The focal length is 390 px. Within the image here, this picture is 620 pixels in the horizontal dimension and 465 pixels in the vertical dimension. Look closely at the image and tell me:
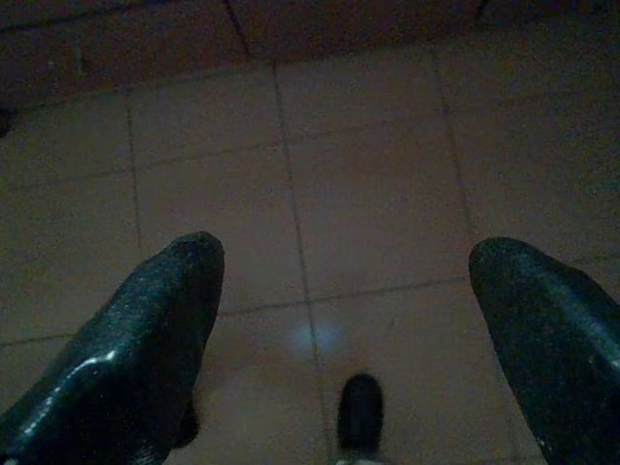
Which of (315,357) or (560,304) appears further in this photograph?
(315,357)

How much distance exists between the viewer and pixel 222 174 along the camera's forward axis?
2.441 ft

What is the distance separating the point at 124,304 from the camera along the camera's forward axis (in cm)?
6.4

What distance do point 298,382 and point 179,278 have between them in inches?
25.71

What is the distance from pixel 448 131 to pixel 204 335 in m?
0.749

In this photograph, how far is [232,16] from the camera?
0.610 metres

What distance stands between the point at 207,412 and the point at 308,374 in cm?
18.7

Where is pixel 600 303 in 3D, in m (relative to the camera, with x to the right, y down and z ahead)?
(0.048, 0.012, 0.064)

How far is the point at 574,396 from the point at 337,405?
655 millimetres

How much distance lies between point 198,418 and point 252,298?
225 millimetres

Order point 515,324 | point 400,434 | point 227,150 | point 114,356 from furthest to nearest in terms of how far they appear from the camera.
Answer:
point 227,150
point 400,434
point 515,324
point 114,356

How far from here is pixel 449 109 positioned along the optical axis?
0.748 m

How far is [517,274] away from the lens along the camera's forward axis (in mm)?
79

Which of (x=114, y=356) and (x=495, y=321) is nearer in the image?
(x=114, y=356)

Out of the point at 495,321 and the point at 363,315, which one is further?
the point at 363,315

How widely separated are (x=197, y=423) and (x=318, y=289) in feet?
1.024

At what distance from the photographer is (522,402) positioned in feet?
0.256

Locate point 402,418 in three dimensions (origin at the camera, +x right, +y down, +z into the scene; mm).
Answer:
(157, 319, 652)

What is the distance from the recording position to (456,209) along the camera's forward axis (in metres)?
0.725

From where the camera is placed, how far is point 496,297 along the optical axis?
8.7cm

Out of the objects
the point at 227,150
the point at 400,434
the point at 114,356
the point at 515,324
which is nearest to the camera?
the point at 114,356

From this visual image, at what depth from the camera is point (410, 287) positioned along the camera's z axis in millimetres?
697

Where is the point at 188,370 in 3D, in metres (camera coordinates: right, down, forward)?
(-0.023, 0.027, 0.074)
